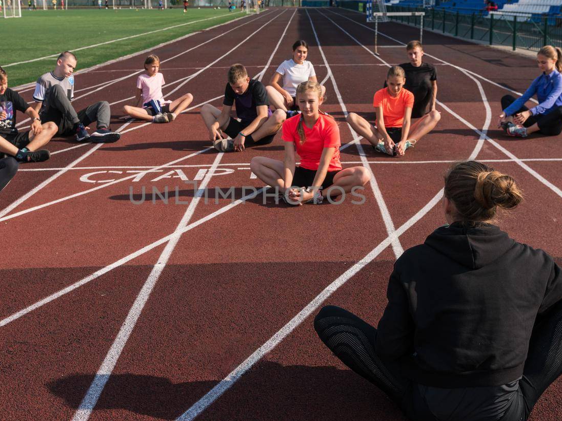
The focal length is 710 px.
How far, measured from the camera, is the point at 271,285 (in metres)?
5.68

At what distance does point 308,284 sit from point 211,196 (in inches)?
111

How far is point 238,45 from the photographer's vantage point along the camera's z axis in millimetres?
31143

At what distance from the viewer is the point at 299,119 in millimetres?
7532

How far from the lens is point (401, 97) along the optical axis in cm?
1014

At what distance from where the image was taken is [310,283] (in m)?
5.72

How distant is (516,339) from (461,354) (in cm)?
29

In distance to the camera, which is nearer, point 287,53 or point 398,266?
point 398,266

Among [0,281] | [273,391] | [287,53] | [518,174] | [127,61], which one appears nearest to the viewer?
[273,391]

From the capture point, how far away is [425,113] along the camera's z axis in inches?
473

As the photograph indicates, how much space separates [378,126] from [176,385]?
662cm

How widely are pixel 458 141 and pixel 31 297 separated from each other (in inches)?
300

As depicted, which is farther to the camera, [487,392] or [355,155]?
[355,155]

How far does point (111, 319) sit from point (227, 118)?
6057mm

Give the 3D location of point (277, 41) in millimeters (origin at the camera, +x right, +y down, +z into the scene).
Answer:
(-167, -8383, 34739)

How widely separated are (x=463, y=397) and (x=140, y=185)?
5.98 metres

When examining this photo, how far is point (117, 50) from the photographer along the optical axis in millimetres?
27033

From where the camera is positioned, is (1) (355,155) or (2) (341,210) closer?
(2) (341,210)

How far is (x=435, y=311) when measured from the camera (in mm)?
3400

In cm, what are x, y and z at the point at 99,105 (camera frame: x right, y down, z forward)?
(-304, -176, 1162)

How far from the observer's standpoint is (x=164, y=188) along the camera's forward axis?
856 centimetres

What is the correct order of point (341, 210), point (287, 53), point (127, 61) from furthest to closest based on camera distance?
point (287, 53) → point (127, 61) → point (341, 210)

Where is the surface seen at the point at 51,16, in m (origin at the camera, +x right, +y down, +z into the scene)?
(-21.80, -18.50, 65.66)
